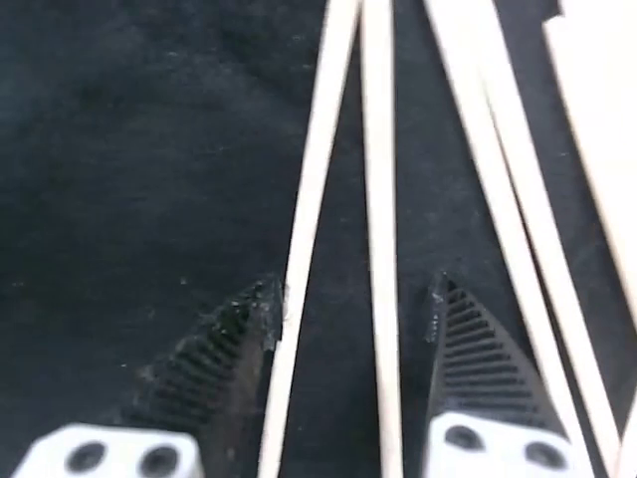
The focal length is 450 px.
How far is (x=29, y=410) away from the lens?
13.5 cm

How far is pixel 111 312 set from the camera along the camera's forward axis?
0.13 meters

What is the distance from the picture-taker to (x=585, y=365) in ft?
0.43

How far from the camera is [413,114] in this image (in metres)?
0.12

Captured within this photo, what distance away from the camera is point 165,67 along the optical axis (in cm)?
11.4

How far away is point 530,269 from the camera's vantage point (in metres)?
0.12

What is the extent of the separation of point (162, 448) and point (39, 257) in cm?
7.7

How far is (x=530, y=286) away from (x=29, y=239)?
0.452ft

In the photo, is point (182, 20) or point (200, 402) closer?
point (200, 402)

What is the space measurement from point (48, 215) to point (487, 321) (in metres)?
0.12

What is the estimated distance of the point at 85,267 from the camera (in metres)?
0.13

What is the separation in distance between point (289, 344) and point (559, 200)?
0.274ft

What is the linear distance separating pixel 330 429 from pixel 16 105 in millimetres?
124

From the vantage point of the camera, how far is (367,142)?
0.386ft

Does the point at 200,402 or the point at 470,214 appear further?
the point at 470,214

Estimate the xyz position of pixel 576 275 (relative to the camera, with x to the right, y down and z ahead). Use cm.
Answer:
(7.2, 1.2, 12.4)

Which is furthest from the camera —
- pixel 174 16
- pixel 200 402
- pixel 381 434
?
pixel 381 434

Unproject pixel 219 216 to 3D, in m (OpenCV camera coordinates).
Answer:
(-0.025, -0.004, 0.122)

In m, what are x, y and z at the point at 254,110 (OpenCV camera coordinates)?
(-0.015, -0.032, 0.116)

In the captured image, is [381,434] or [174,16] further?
[381,434]

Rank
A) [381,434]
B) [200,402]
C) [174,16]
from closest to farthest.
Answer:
1. [200,402]
2. [174,16]
3. [381,434]

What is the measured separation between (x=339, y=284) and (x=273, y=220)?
2.6cm

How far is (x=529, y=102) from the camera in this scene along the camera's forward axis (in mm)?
115
